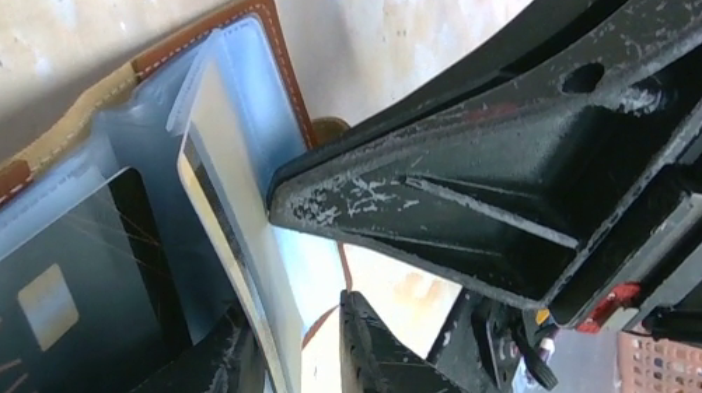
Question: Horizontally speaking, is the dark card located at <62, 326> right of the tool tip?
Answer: No

